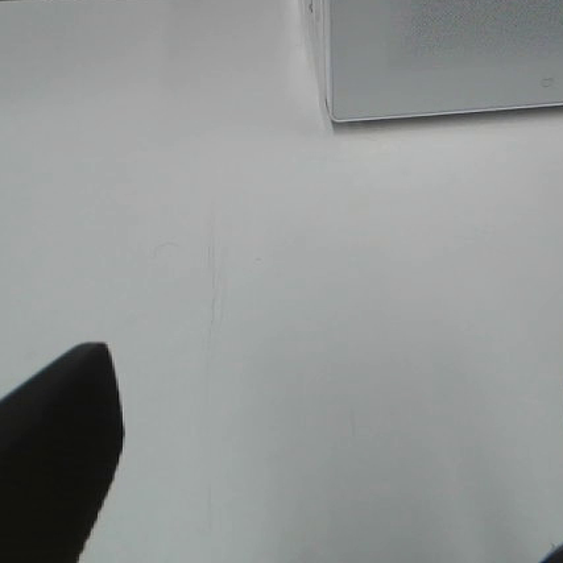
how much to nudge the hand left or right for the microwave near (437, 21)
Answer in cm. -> right 7.2
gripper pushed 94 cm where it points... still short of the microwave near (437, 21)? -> No
